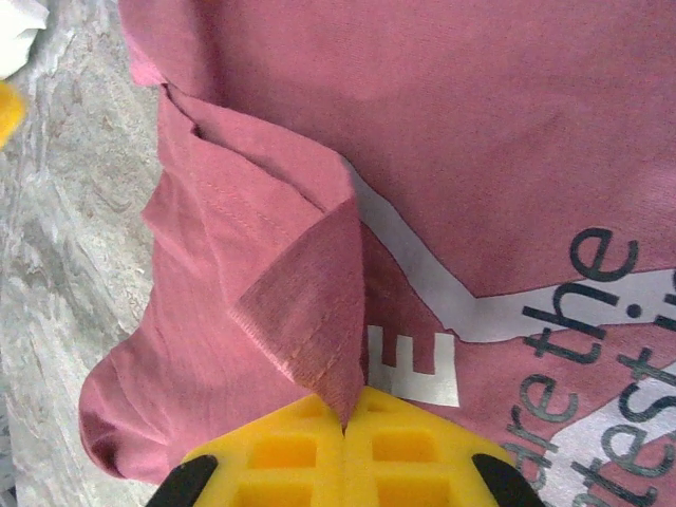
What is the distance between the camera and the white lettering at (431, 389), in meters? Around 0.128 m
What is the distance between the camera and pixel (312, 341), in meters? Around 0.078 m
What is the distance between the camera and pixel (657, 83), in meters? Around 0.088 m
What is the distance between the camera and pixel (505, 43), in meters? Around 0.105 m
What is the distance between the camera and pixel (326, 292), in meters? Around 0.083 m
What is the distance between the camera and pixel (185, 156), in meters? Around 0.162 m
